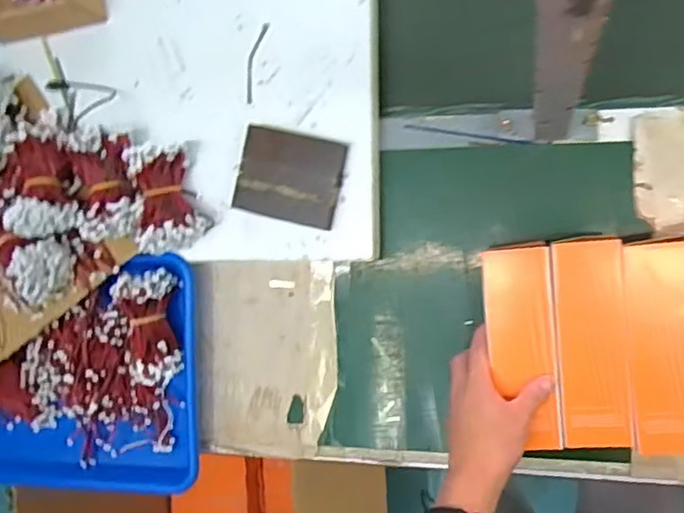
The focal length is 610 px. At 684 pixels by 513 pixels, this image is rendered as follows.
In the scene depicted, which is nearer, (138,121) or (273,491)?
(138,121)

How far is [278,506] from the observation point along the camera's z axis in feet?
4.518

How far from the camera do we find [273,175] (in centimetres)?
58.4

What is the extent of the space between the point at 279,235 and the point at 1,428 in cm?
40.2

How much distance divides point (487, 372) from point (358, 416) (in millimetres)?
170

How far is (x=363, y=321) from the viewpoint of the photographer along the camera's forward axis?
24.45 inches

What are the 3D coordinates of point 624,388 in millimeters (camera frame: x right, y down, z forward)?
(236, 110, 480)

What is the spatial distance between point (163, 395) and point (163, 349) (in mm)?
69

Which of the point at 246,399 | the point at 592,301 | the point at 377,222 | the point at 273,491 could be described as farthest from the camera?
the point at 273,491

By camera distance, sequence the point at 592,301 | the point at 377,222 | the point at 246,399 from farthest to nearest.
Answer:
the point at 246,399, the point at 377,222, the point at 592,301

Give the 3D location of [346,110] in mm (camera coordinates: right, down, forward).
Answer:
(7, -139, 581)

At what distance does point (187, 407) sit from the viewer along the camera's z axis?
644 mm

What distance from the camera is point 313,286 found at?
0.618 metres

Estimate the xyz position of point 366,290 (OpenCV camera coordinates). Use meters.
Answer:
(0.027, 0.034, 0.621)

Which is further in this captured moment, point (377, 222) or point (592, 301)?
point (377, 222)

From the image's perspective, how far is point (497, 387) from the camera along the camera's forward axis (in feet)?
1.636

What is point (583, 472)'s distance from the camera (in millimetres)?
545

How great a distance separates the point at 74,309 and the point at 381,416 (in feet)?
1.087

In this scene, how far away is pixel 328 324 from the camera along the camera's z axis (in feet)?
2.026

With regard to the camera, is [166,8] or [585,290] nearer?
[585,290]

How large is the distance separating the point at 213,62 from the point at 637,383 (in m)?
0.498

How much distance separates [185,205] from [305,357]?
7.53 inches

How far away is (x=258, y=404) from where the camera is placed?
0.638m
